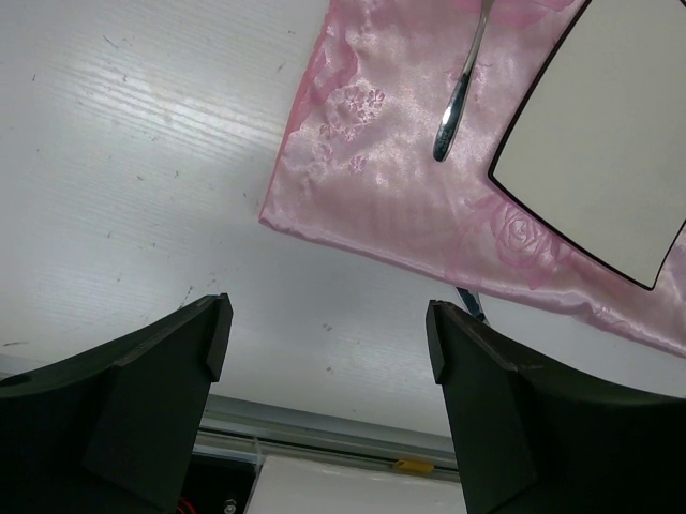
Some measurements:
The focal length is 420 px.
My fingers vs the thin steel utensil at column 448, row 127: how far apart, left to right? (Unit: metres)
0.090 metres right.
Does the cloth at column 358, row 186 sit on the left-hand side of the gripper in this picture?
No.
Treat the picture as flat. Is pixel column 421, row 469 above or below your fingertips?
Below.
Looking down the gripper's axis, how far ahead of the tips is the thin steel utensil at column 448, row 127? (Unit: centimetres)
22.0 centimetres.
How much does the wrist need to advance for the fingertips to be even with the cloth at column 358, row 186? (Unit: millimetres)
178 millimetres.
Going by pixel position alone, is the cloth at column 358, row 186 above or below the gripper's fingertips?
Above.
